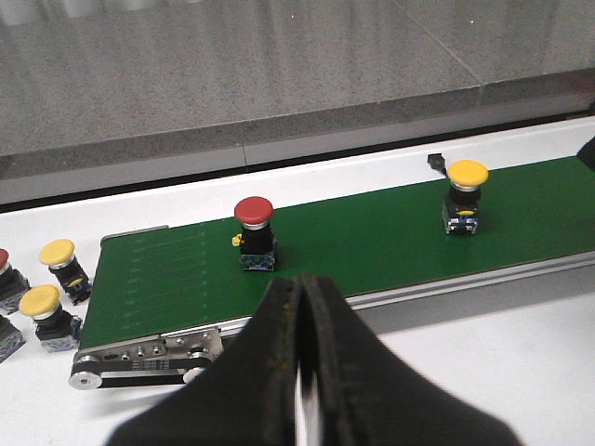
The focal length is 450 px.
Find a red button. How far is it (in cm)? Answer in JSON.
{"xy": [255, 209], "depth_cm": 43.1}
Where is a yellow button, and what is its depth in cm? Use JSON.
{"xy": [57, 251], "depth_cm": 51.5}
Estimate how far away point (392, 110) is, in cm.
68.8
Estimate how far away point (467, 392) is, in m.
0.43
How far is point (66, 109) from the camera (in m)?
0.73
